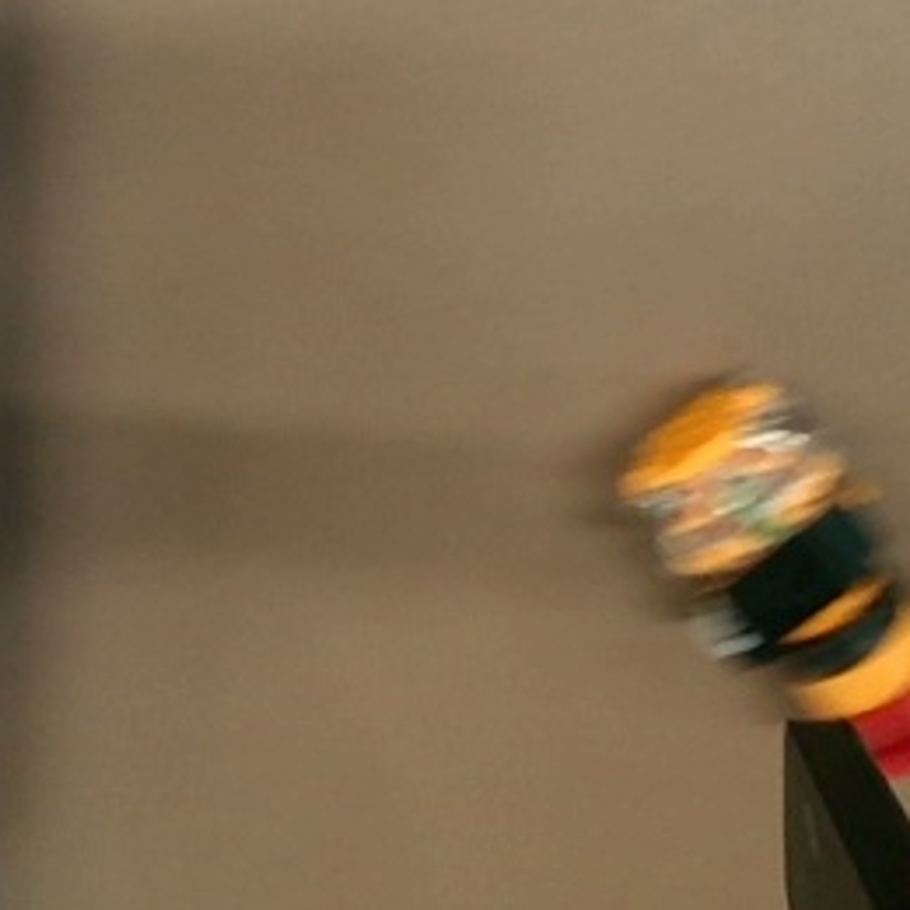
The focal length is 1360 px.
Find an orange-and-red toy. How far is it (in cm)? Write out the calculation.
Pixel: (757, 512)
Edge pixels: (715, 651), (873, 536)
Size in the image = sqrt((873 - 715)**2 + (651 - 536)**2) = 195 px
Physical size ~ 3.7 cm
Distance from the camera = focal length * physical size / size in the image = 1360 * 3.7 / 195 = 25.8 cm
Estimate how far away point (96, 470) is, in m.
0.28
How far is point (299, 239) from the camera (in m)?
0.27
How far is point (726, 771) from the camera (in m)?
0.29
